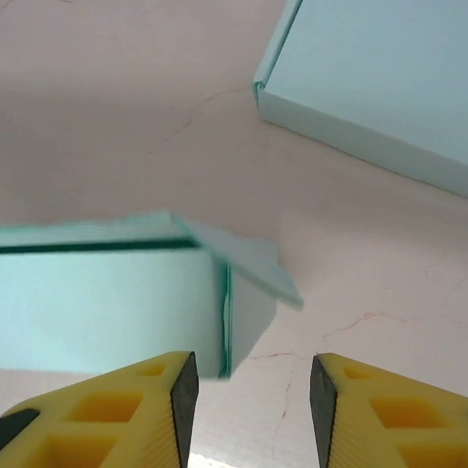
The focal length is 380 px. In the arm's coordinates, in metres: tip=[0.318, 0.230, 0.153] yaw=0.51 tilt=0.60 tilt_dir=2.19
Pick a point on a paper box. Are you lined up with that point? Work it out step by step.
Paper box: at (440, 92)
Going straight down, the gripper lands at: (269, 321)
Error right in the image ~ 0.088 m
Error up in the image ~ 0.119 m
Image right, in the arm's axes = (cos(yaw), sin(yaw)) = (cos(0.51), sin(0.51)) = (0.873, 0.488)
Image up, in the arm's axes = (-sin(yaw), cos(yaw)) = (-0.488, 0.873)
Move = error right * image right + error up * image up = 0.088 * (0.873, 0.488) + 0.119 * (-0.488, 0.873) = (0.019, 0.147) m
Target = tip + move = (0.318, 0.230) + (0.019, 0.147) = (0.337, 0.377) m
Length of the move = sqrt(0.019**2 + 0.147**2) = 0.148 m
Lined up (within 0.02 m)? 0.148 >= 0.02, so no
